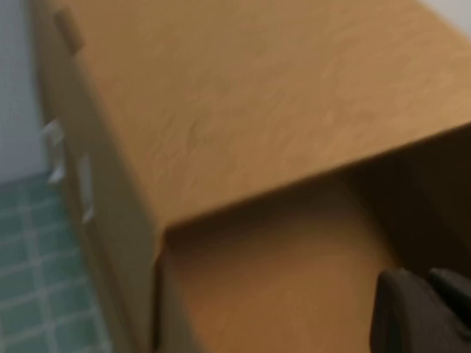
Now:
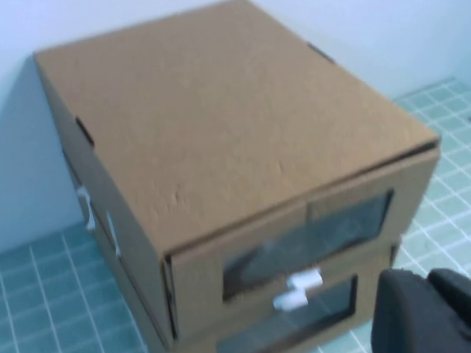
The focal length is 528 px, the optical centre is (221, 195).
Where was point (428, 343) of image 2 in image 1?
on the gripper
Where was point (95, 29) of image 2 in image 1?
out of view
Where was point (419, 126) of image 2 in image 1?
out of view
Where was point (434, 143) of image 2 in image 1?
out of view
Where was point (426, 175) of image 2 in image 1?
out of view
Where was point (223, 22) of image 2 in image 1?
out of view
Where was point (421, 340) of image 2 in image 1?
on the gripper
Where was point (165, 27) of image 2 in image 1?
out of view
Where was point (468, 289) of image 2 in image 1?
on the gripper
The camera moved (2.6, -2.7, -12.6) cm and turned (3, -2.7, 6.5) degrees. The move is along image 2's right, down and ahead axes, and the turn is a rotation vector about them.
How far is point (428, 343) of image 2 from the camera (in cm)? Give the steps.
Same point in image 1: it moves with the camera, so can't triangulate
Depth by eye: about 8.6 cm
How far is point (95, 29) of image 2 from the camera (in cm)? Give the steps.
Same point in image 1: out of view, so can't triangulate
Depth by eye: about 63.2 cm
